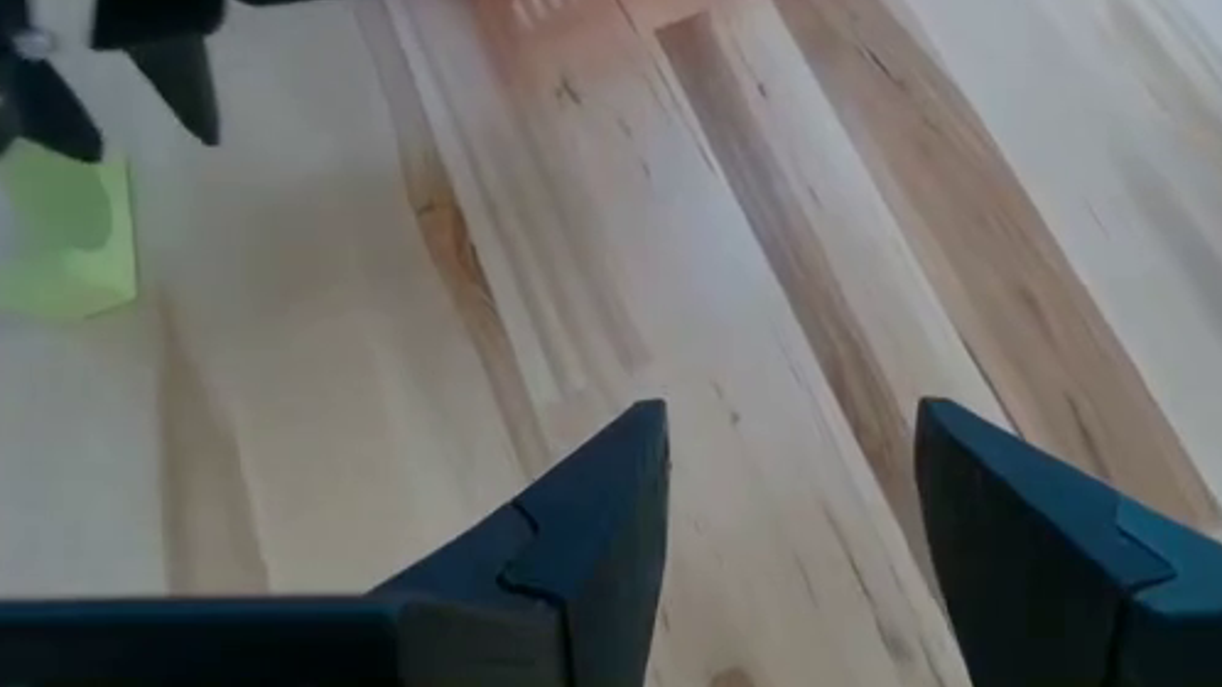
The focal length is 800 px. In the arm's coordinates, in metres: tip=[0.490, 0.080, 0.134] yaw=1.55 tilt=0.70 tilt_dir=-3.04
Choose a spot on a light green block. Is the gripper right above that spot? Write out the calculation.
Light green block: pixel (69, 273)
Where the gripper would land: (811, 512)
Error right in the image ≈ -0.254 m
Error up in the image ≈ 0.080 m
Image right, in the arm's axes = (cos(yaw), sin(yaw)) = (cos(1.55), sin(1.55)) = (0.021, 1.000)
Image up, in the arm's axes = (-sin(yaw), cos(yaw)) = (-1.000, 0.021)
Move = error right * image right + error up * image up = -0.254 * (0.021, 1.000) + 0.080 * (-1.000, 0.021) = (-0.085, -0.252) m
Target = tip + move = (0.490, 0.080) + (-0.085, -0.252) = (0.405, -0.172) m
Distance to move = sqrt((-0.085)^2 + (-0.252)^2) = 0.266 m
Lined up (within 0.02 m)? 0.266 >= 0.02, so no
